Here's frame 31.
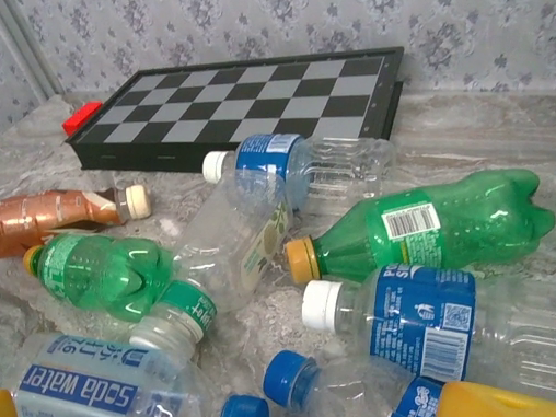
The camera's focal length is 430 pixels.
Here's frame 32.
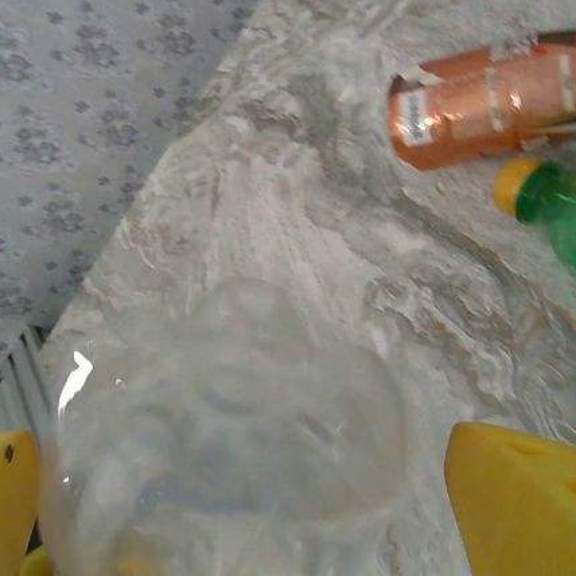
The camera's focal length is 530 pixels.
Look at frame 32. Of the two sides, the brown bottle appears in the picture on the right.
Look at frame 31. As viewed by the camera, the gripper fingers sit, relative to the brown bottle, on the right.
